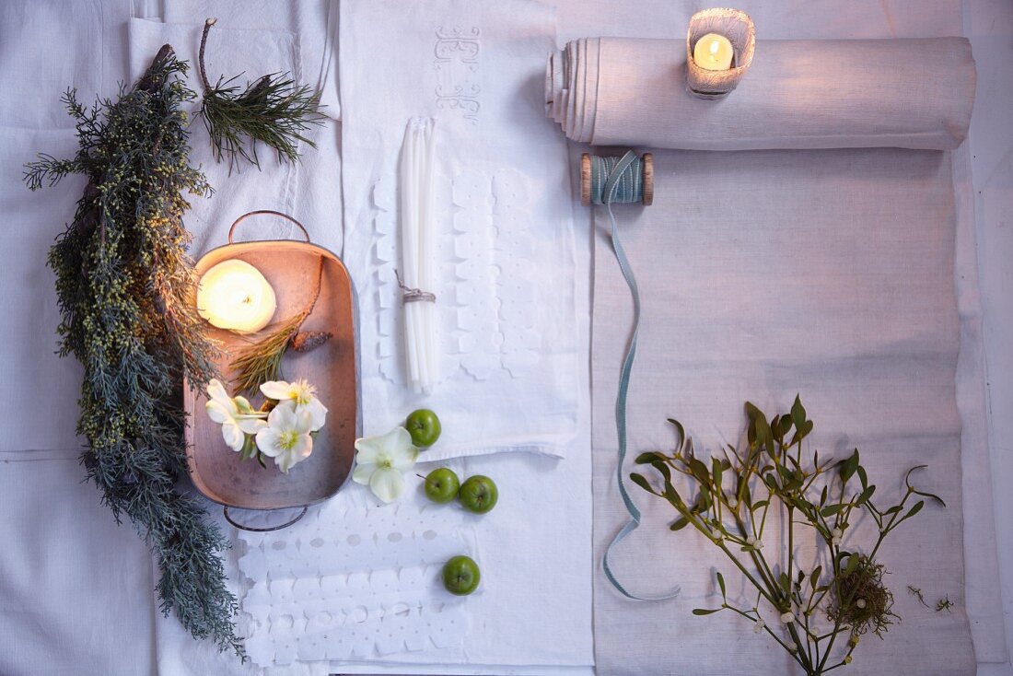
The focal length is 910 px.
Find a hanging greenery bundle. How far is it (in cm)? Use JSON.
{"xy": [142, 329], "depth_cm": 81.6}
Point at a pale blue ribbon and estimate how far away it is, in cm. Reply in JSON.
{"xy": [623, 375], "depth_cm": 89.8}
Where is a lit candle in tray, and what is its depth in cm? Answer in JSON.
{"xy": [236, 297], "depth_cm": 84.1}
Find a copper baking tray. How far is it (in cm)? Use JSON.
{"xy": [308, 366], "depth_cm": 89.4}
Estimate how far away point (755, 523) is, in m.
0.897
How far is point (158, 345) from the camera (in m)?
0.826
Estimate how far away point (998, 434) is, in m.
0.922
